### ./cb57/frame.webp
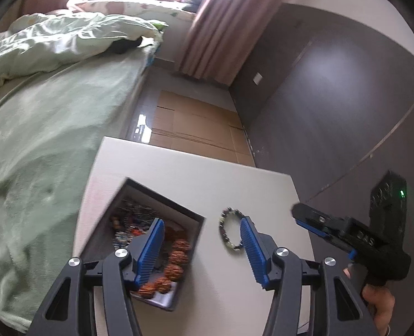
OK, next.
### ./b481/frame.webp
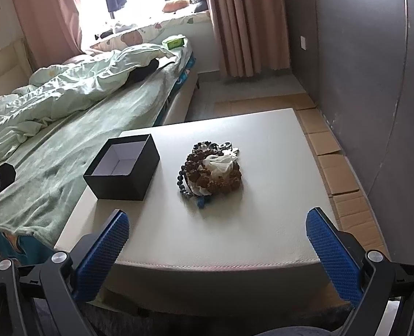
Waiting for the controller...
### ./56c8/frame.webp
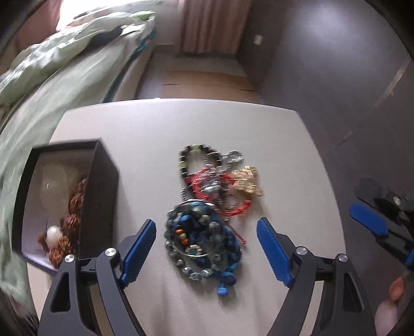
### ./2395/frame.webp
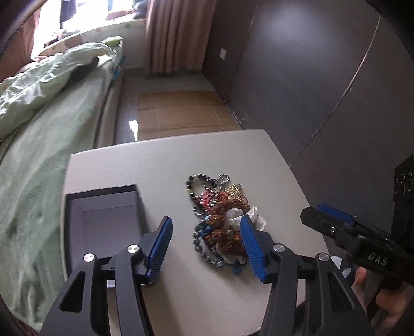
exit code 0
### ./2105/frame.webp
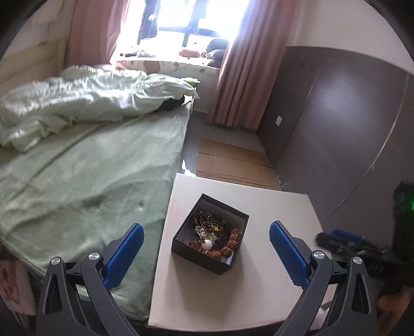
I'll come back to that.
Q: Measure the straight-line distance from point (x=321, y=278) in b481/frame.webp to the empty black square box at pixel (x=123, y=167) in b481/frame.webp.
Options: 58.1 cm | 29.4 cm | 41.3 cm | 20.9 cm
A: 41.3 cm
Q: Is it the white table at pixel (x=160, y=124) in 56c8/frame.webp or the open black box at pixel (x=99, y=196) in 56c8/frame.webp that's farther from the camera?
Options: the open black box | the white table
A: the white table
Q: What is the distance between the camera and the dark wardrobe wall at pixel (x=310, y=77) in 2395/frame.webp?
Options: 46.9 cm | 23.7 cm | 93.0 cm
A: 46.9 cm
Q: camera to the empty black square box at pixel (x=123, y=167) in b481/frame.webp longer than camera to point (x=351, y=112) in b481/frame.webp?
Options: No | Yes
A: No
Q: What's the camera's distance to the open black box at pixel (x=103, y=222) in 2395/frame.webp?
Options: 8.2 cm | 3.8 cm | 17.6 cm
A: 17.6 cm
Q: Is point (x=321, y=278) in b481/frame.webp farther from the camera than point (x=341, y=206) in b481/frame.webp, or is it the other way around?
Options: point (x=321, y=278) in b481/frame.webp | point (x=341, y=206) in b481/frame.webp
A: point (x=341, y=206) in b481/frame.webp
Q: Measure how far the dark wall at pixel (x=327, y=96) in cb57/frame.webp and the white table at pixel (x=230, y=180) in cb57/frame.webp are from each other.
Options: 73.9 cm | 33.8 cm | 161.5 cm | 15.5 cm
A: 73.9 cm
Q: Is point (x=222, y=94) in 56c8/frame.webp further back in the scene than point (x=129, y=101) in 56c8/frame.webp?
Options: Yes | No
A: Yes
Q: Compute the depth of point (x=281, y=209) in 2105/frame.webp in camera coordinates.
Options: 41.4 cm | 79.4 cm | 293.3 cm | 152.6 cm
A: 41.4 cm
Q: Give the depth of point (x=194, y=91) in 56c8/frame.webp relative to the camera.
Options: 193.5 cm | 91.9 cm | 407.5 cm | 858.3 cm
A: 91.9 cm
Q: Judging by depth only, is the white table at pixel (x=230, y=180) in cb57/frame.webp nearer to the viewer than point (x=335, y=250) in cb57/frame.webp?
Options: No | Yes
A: Yes
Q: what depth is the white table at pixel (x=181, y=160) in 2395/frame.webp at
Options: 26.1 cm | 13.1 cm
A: 26.1 cm
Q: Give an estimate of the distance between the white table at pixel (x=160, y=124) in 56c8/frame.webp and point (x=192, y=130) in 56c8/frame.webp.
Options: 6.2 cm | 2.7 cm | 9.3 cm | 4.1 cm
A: 4.1 cm
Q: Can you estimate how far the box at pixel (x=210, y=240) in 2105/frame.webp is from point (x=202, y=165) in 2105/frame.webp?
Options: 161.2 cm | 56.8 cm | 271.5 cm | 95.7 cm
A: 95.7 cm
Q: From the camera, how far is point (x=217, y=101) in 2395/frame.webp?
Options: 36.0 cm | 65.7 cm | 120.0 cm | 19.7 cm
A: 120.0 cm
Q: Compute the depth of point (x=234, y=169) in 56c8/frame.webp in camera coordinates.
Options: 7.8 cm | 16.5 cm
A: 16.5 cm
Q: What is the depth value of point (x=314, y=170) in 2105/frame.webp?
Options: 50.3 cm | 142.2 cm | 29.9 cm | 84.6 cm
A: 84.6 cm
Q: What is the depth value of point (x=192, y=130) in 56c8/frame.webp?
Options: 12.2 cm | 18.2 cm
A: 18.2 cm
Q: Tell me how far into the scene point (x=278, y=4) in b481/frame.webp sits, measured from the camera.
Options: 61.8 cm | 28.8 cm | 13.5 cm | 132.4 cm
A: 132.4 cm
